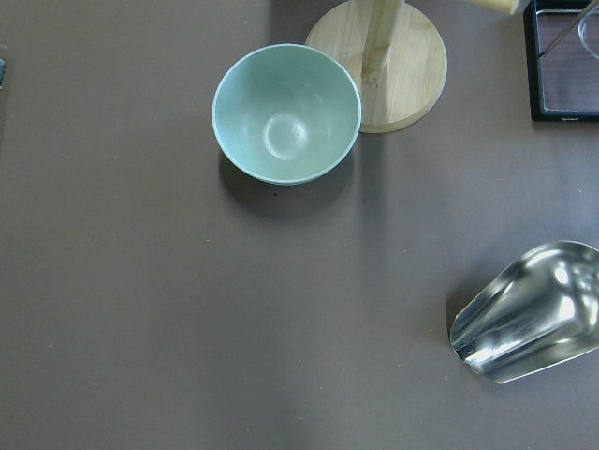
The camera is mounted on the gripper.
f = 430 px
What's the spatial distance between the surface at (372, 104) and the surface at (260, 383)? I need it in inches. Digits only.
11.5
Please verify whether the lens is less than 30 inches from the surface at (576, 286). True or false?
true
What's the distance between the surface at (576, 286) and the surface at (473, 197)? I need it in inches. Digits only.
4.7
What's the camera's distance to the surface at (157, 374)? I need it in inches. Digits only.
15.9
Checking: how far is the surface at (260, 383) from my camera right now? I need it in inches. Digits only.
15.8
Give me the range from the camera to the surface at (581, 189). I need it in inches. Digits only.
16.9
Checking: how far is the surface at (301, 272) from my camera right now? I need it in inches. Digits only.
16.5
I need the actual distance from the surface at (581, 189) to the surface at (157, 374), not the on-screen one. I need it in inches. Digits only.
17.6
